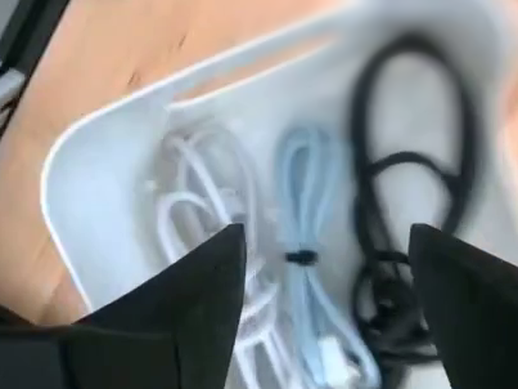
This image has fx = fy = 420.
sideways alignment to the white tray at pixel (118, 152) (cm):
8.8 left
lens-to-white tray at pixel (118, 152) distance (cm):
18.4
